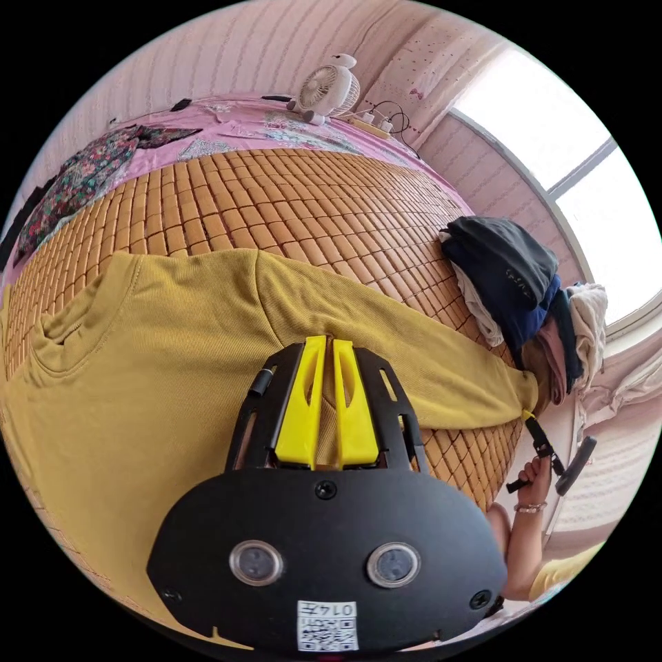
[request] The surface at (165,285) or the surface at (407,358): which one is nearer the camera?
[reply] surface at (165,285)
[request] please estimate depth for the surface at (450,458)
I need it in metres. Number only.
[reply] 0.188
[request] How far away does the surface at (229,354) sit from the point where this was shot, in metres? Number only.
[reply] 0.136
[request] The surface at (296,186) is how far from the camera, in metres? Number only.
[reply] 0.234
